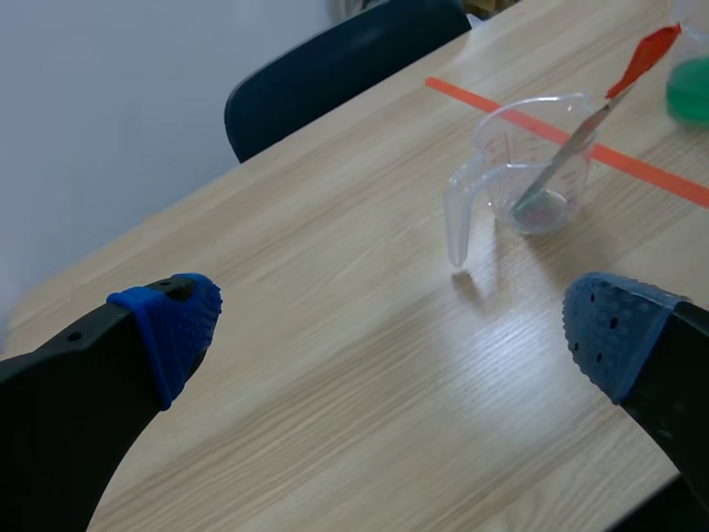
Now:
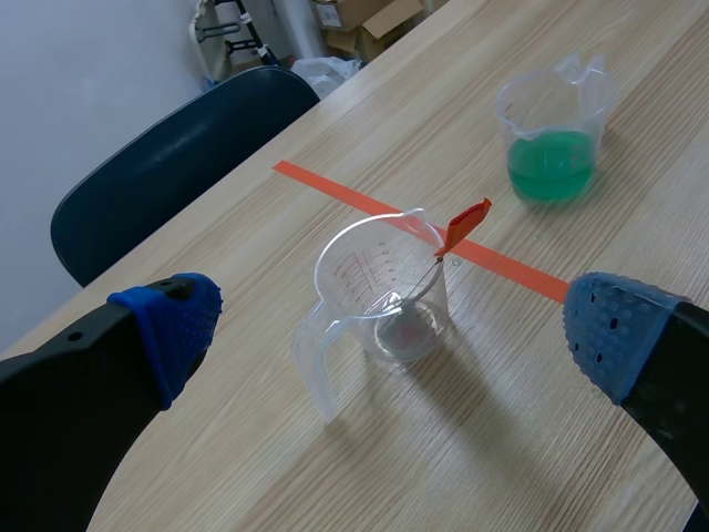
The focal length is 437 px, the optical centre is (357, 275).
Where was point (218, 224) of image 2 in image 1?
[366, 122]
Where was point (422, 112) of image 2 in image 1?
[578, 41]
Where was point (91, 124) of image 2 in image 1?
[245, 45]
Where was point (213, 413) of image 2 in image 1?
[352, 257]
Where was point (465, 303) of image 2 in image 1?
[599, 198]
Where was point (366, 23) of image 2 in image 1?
out of view
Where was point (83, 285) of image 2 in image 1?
[241, 161]
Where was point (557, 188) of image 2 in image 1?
out of view
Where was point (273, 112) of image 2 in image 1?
[425, 34]
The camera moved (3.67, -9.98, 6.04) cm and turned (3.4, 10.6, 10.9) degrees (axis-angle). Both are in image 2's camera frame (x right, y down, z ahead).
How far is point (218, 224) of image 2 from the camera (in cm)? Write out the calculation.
In image 1: (366, 122)
Lens distortion: small
With the camera's turn undone = (366, 122) rotated by (-3.4, -10.6, -10.9) degrees = (259, 157)
Shift in y = 157 − 224 = -67 px
Pixels from centre = 157 − 275 = -118 px
Depth = (focal length × move down − pixels from centre × move ahead) / shift = (437 × (-9.98) − (-118) × 6.04) / (-67) = (-4361.26 − (-712.72)) / (-67) = -3648.54 / (-67) = 54.5 cm
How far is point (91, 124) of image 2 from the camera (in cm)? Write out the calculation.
In image 1: (245, 45)
Lens distortion: small
With the camera's turn undone = (245, 45) rotated by (-3.4, -10.6, -10.9) degrees = (116, 95)
Shift in y = 95 − 124 = -29 px
Pixels from centre = 95 − 275 = -180 px
Depth = (focal length × move down − pixels from centre × move ahead) / shift = (437 × (-9.98) − (-180) × 6.04) / (-29) = (-4361.26 − (-1087.2)) / (-29) = -3274.06 / (-29) = 112.9 cm
